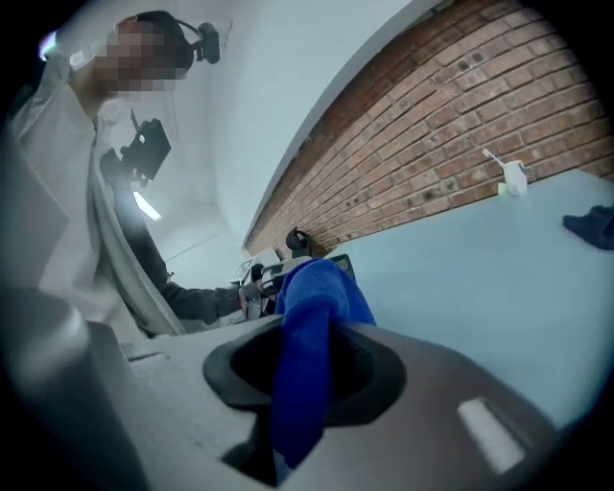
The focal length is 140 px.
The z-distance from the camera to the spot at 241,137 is 101.5 centimetres.
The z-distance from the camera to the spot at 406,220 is 59.7 centimetres.
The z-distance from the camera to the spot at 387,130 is 46.3 centimetres.
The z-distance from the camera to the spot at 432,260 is 27.9 centimetres.
